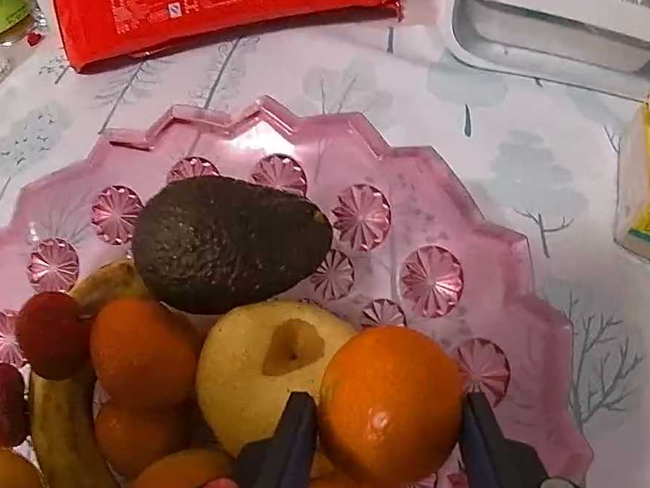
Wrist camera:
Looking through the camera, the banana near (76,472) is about five inches away.
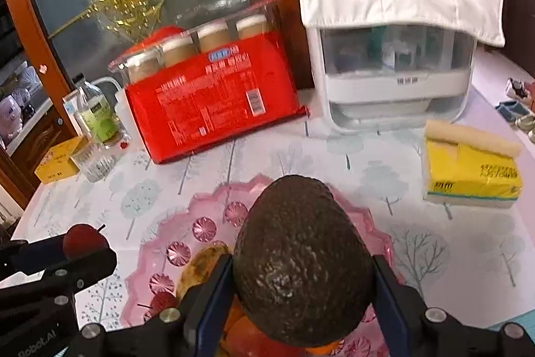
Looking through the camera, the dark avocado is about four inches away.
